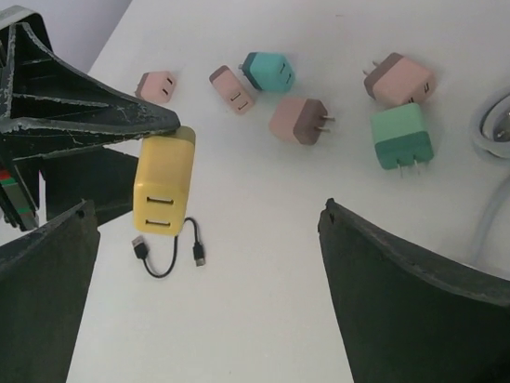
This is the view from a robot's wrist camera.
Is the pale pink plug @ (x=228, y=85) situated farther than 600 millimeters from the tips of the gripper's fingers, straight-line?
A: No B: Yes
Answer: A: No
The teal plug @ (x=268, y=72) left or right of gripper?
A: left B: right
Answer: B: right
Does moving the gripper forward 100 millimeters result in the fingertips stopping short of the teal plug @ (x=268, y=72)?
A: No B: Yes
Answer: B: Yes
